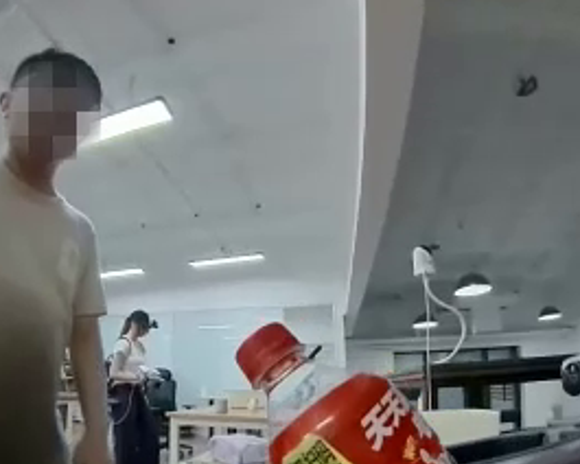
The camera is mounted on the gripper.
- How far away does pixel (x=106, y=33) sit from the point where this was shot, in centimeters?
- about 239.1 centimeters
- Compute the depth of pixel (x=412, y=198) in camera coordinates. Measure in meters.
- about 4.588 meters
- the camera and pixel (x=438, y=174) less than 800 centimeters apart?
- yes
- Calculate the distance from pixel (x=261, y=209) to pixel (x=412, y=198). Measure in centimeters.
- about 223.1 centimeters
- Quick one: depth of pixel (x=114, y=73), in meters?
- about 2.765 meters
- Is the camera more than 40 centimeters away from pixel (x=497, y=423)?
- yes
